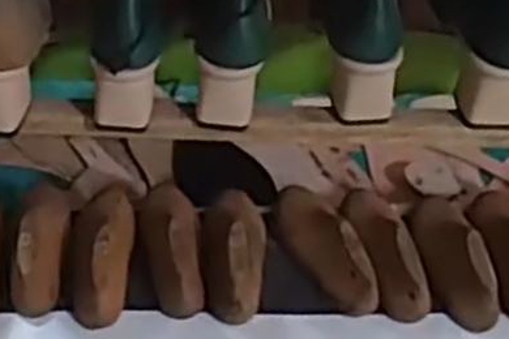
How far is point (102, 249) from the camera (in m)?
0.779
